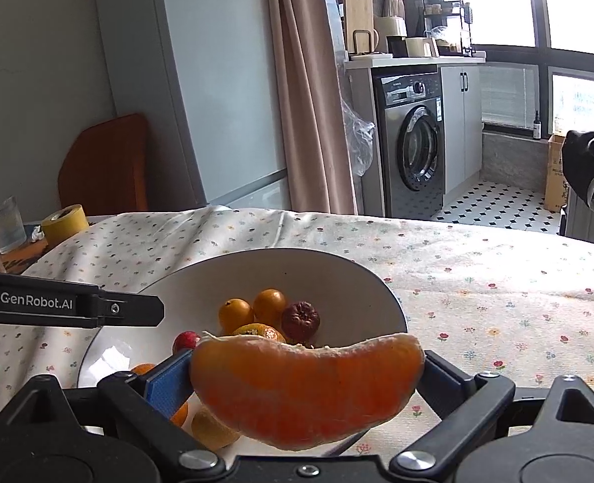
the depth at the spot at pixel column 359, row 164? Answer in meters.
1.488
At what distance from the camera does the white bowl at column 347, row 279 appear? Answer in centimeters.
25.7
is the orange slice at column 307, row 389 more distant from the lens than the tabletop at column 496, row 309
no
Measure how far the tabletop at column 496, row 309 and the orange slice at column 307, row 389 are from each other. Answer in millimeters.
200
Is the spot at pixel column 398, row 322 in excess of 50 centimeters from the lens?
no
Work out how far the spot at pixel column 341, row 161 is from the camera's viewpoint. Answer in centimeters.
129.7
